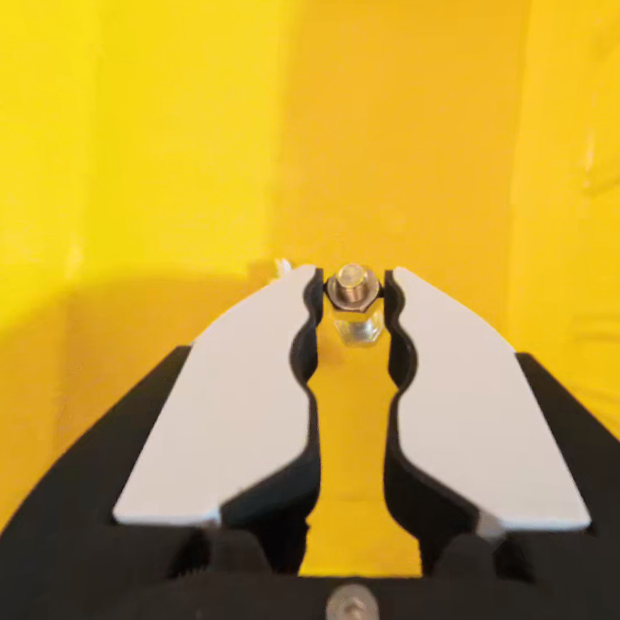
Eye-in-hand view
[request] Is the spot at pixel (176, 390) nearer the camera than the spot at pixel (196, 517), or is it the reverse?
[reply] the spot at pixel (196, 517)
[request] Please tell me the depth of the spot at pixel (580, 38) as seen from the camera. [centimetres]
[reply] around 14.9cm
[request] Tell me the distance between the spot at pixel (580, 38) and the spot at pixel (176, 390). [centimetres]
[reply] around 17.4cm
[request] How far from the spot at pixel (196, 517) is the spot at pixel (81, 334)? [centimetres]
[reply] around 15.5cm
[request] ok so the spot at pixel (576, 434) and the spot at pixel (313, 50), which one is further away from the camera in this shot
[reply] the spot at pixel (313, 50)
